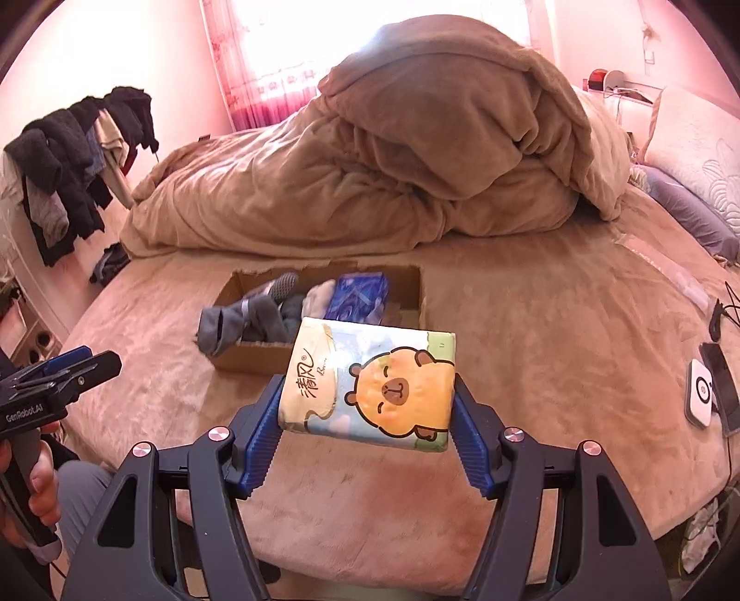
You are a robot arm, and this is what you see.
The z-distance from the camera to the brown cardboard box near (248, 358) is 281 mm.
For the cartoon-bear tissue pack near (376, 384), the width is 43 mm.
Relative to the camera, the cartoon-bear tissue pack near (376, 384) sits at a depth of 98 mm.
